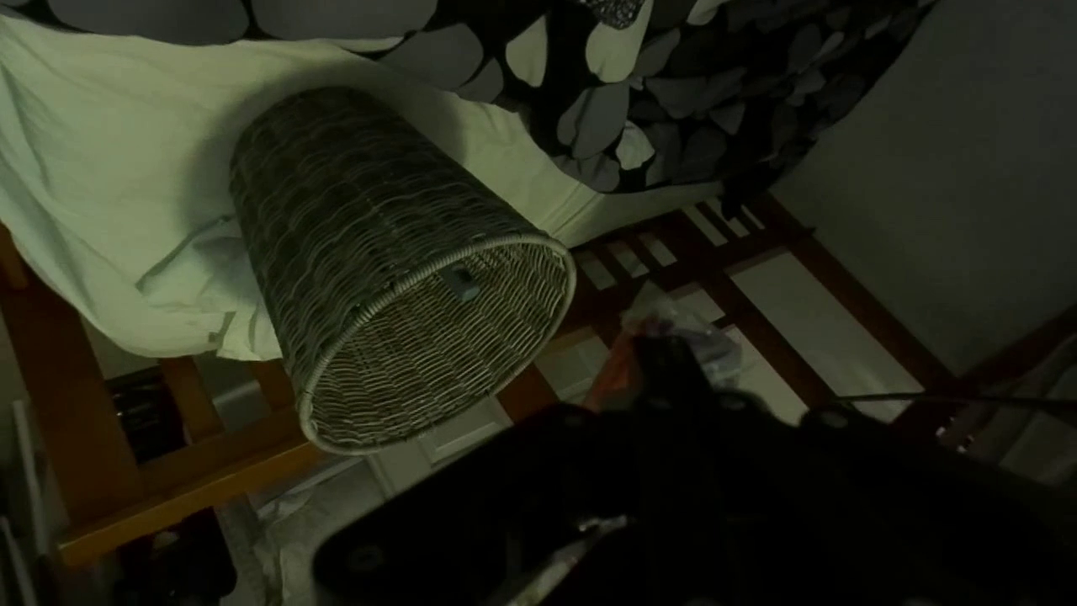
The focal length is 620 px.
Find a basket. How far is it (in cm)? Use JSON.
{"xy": [353, 194], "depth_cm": 47.4}
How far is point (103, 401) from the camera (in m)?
0.69
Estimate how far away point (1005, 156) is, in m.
1.21
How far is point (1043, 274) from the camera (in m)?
1.22
